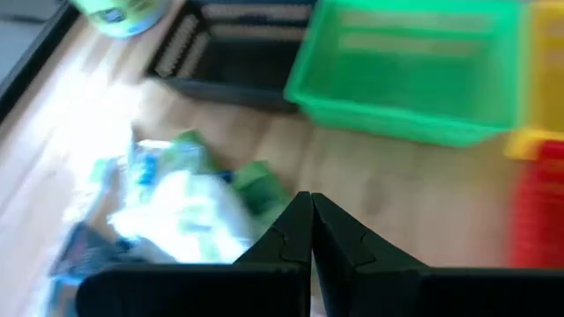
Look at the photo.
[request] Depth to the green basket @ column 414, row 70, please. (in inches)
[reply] Close to 10.5 in.
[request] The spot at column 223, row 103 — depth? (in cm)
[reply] The camera is 29.7 cm from the spot at column 223, row 103.
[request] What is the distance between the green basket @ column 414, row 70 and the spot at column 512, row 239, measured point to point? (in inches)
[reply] approx 6.3 in
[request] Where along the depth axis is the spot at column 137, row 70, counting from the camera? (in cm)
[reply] Estimated at 35.6 cm.
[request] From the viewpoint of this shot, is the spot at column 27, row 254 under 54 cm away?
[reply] yep
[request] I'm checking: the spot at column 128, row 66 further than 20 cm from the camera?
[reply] yep
